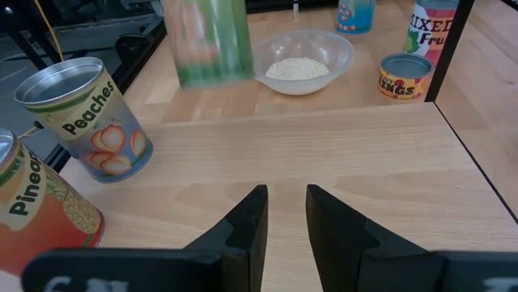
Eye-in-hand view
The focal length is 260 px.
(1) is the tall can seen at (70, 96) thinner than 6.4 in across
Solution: Yes.
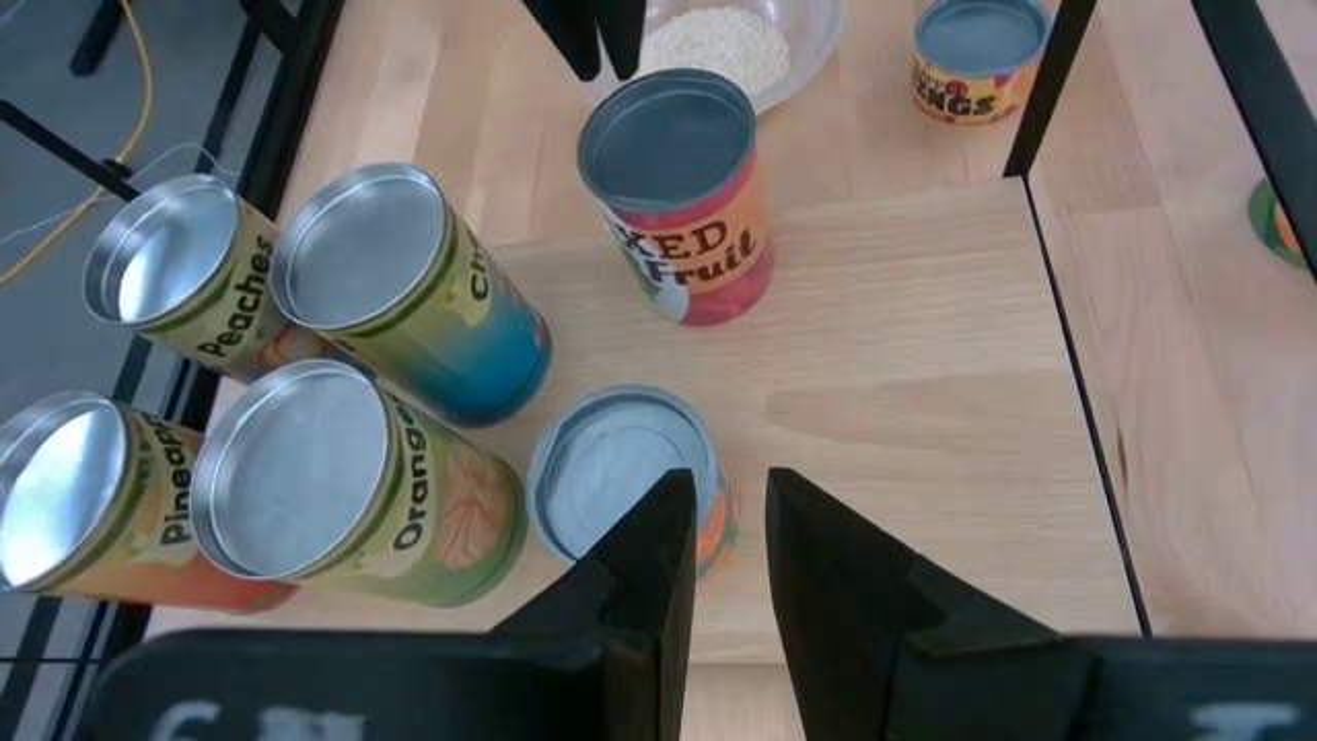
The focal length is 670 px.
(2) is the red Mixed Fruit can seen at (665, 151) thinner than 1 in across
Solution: No.
